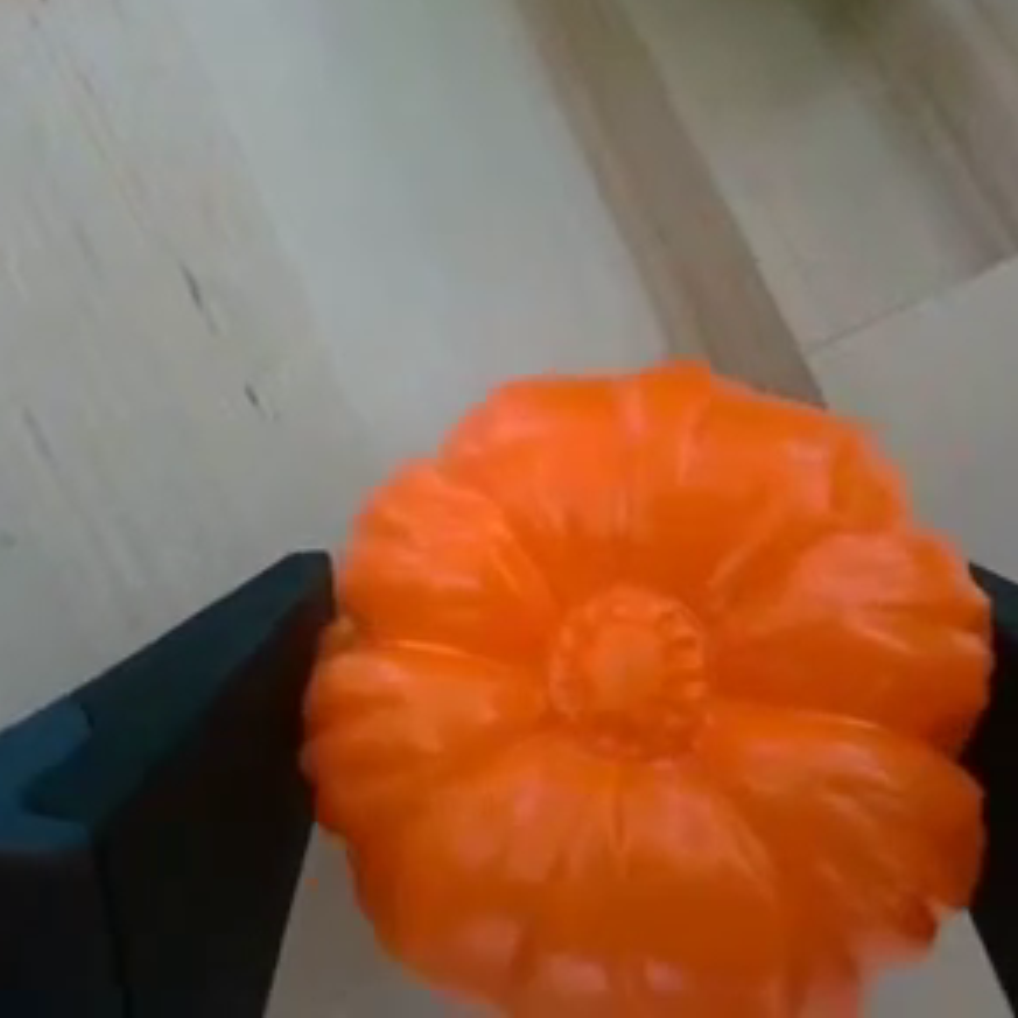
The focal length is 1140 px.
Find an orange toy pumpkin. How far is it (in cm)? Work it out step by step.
Pixel: (645, 697)
Edges: (313, 690), (984, 690)
Span in pixels = 984 - 313 = 671 px
Actual span ~ 4.5 cm
Distance = focal length * actual span / span in pixels = 1140 * 4.5 / 671 = 7.6 cm
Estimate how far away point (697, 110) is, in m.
0.120
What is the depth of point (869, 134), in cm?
11.9
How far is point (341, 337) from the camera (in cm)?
11.6
